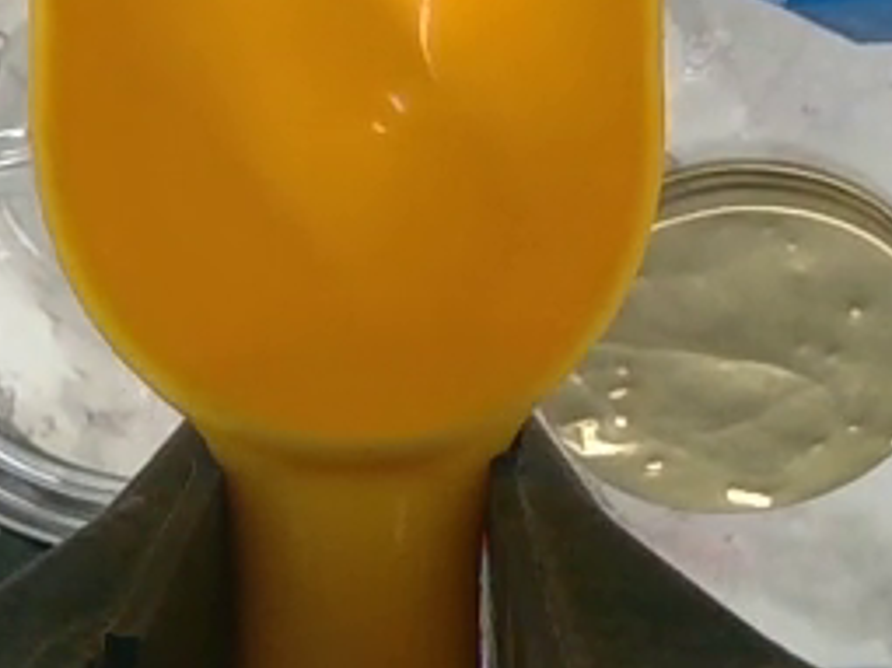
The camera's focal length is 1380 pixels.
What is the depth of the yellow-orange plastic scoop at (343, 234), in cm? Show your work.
Physical size ≈ 5.3 cm
Opposite edges: (54, 234), (645, 234)
Apparent size = 645 − 54 = 591 px
Distance from the camera = focal length × physical size / apparent size = 1380 × 5.3 / 591 = 12.4 cm
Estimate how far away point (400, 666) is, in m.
0.116
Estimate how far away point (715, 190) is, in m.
0.260
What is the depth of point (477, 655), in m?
0.120
